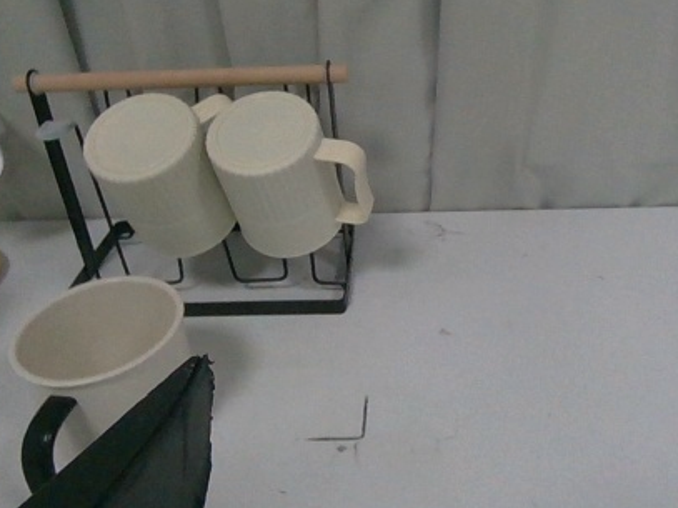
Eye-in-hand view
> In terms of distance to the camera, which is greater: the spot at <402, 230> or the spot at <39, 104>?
The spot at <402, 230> is further.
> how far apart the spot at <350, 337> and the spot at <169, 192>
Just about 17 cm.
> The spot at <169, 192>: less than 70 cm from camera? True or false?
true
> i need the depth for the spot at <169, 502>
Around 9 cm.
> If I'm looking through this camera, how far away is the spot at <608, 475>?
Its depth is about 38 cm.
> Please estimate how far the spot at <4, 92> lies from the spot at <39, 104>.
~9 cm
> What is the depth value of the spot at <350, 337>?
About 50 cm.
